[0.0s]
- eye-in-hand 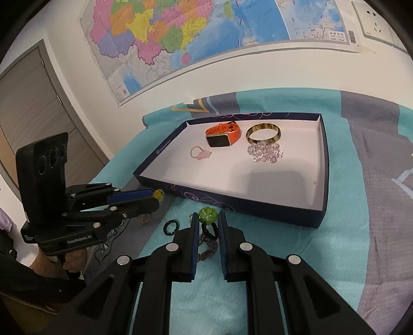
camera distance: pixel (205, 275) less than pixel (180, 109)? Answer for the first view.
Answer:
Yes
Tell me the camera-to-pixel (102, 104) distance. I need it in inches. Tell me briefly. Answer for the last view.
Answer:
Looks like 29.0 in.
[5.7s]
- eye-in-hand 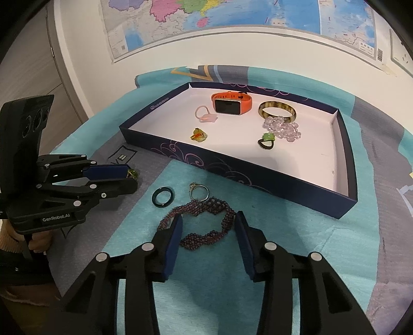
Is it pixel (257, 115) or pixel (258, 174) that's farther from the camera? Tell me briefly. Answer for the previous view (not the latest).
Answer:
Pixel (257, 115) lies farther out.
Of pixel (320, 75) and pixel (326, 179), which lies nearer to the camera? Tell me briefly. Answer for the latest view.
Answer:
Pixel (326, 179) is closer.
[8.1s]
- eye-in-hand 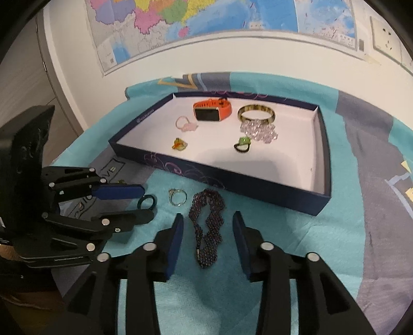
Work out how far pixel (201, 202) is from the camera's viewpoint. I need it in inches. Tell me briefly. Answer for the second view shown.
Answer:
It's about 5.6 in away.
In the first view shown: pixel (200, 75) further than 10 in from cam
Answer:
Yes
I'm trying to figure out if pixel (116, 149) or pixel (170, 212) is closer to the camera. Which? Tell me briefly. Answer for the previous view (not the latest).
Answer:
pixel (170, 212)
